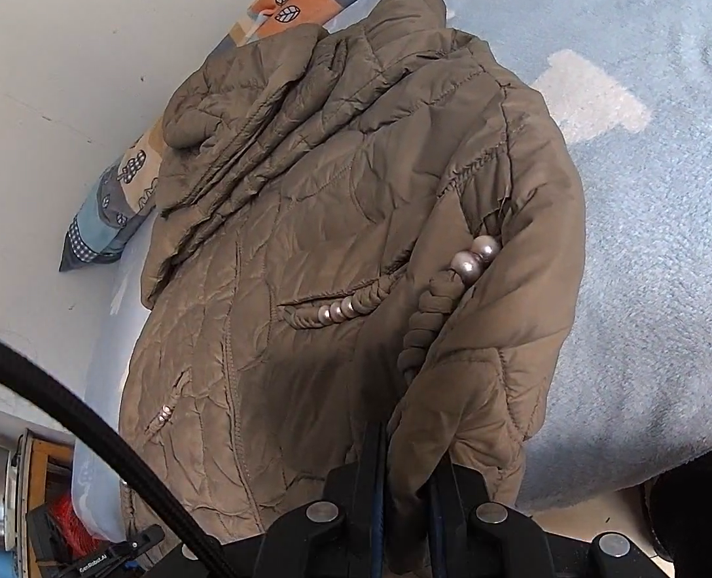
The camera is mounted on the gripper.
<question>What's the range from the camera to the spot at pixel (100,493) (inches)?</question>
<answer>22.0 in or so.</answer>
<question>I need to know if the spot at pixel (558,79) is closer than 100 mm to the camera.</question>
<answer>no</answer>
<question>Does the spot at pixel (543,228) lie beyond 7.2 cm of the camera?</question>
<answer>yes</answer>
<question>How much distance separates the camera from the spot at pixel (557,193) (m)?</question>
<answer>It's roughly 0.125 m from the lens.</answer>
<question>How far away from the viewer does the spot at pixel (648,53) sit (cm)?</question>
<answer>Its depth is about 17.4 cm.</answer>
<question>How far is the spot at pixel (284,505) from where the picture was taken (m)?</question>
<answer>0.216 m.</answer>
